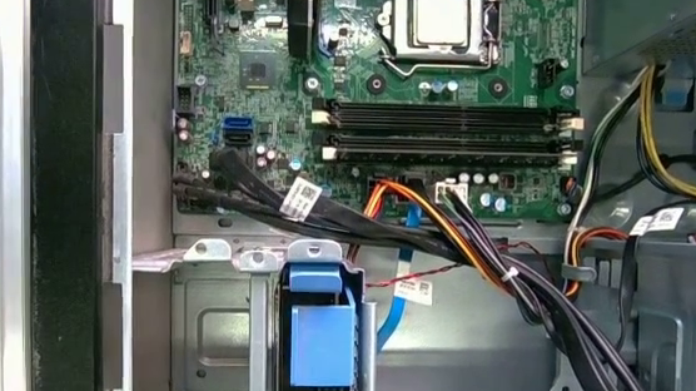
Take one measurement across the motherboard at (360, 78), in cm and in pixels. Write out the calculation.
Real size ≈ 24.4 cm
Edges: (175, 78), (576, 78)
Size in pixels = 576 - 175 = 401 px
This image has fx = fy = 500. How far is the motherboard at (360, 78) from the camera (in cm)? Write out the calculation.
Distance = focal length * real size / size in pixels = 500 * 24.4 / 401 = 30.4 cm
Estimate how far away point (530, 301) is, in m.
0.25
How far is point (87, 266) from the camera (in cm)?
14.0
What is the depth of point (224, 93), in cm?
29.4
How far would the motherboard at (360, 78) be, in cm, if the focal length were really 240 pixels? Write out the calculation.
Distance = focal length * real size / size in pixels = 240 * 24.4 / 401 = 14.6 cm
